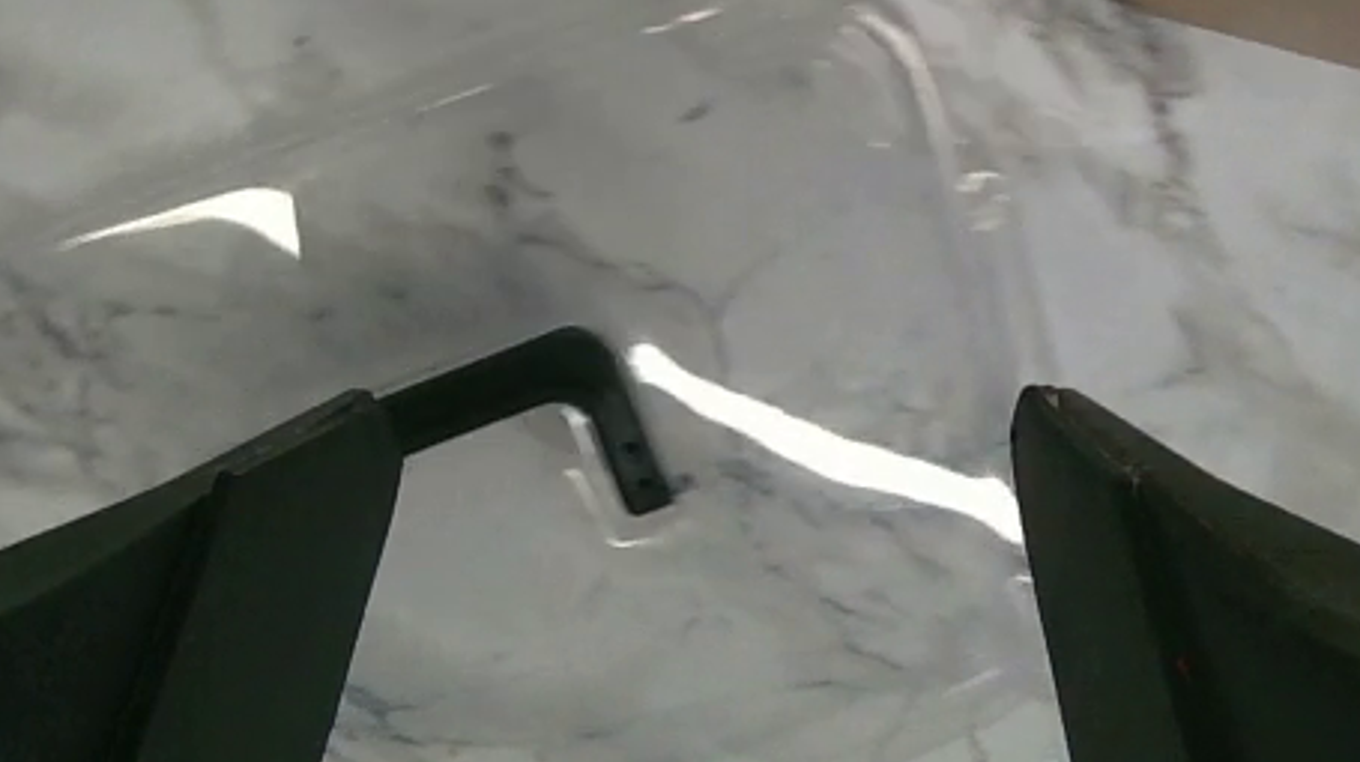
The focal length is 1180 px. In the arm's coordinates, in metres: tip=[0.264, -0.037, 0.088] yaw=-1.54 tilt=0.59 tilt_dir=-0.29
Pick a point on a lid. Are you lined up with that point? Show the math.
Lid: pixel (724, 177)
Going straight down, the gripper lands at: (633, 237)
Gap right in the image: about 0.017 m
Gap up in the image: about 0.010 m
Image right, in the arm's axes = (cos(yaw), sin(yaw)) = (cos(-1.54), sin(-1.54)) = (0.031, -1.000)
Image up, in the arm's axes = (-sin(yaw), cos(yaw)) = (1.000, 0.031)
Move = gap right * image right + gap up * image up = 0.017 * (0.031, -1.000) + 0.010 * (1.000, 0.031) = (0.011, -0.017) m
New position = tip + move = (0.264, -0.037) + (0.011, -0.017) = (0.275, -0.054) m
Length of the move = sqrt(0.011^2 + (-0.017)^2) = 0.02025 m
Lined up (within 0.02 m)? 0.02025 >= 0.02, so no
